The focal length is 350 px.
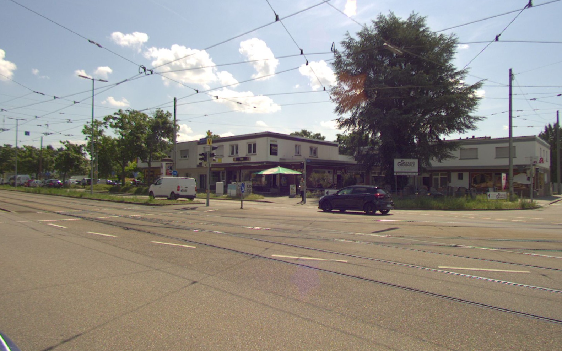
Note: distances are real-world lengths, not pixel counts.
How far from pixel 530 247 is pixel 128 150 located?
43.8 metres

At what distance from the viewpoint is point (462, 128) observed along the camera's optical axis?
3284 centimetres

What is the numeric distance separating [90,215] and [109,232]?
6986 millimetres

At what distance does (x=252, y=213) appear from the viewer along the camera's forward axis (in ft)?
59.1

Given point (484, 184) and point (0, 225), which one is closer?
point (0, 225)

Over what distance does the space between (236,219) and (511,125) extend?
28323 mm

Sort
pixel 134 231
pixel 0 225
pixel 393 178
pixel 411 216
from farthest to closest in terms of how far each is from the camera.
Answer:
pixel 393 178 → pixel 411 216 → pixel 0 225 → pixel 134 231

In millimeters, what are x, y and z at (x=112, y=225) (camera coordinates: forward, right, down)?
(12583, -5920, 1710)

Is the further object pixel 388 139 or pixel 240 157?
pixel 240 157

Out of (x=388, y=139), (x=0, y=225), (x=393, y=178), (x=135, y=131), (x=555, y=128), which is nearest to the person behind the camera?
(x=0, y=225)

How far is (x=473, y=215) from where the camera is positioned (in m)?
19.4

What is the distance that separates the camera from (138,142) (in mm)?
44614

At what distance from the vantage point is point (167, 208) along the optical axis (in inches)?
835

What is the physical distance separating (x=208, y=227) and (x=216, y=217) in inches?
158

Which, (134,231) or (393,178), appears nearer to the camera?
(134,231)

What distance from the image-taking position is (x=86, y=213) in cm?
1750

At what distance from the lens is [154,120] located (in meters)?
44.1

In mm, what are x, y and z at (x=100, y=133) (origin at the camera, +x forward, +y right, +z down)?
(50193, -25479, -5821)

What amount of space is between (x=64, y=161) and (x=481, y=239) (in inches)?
2913

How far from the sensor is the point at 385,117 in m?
32.3

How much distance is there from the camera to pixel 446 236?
10.5 metres

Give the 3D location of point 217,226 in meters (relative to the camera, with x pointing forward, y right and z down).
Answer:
(12.48, -2.20, 1.73)

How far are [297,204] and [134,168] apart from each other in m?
39.0
